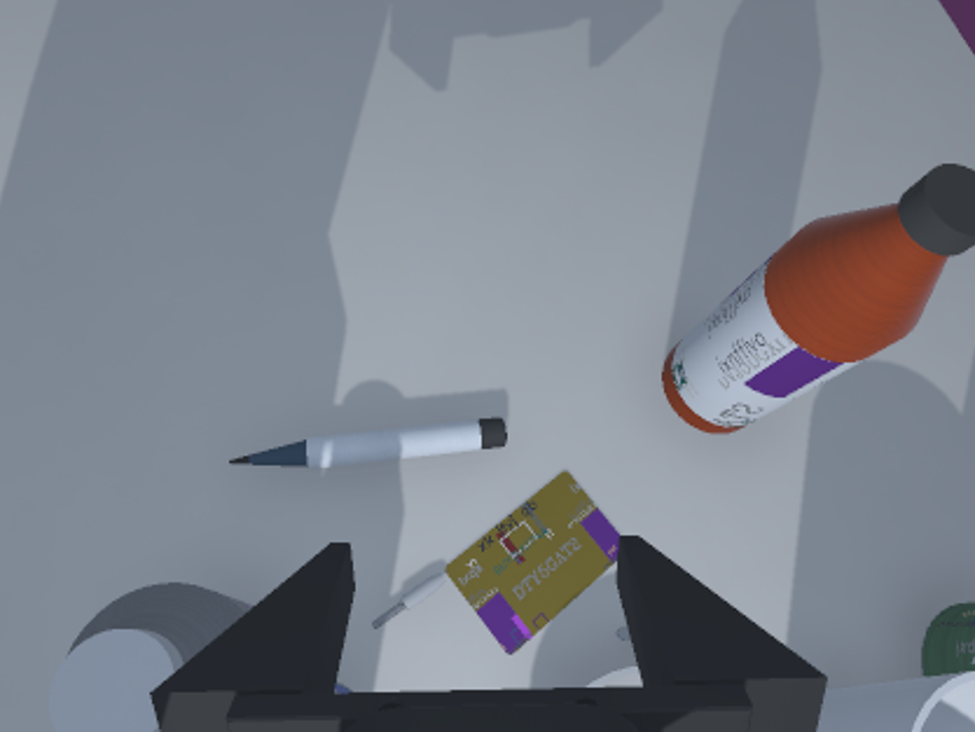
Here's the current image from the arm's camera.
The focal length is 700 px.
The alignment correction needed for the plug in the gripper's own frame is 3.3 centimeters to the left and 11.6 centimeters down.
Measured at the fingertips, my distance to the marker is 18.3 centimeters.
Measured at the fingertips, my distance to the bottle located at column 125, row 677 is 9.8 centimeters.
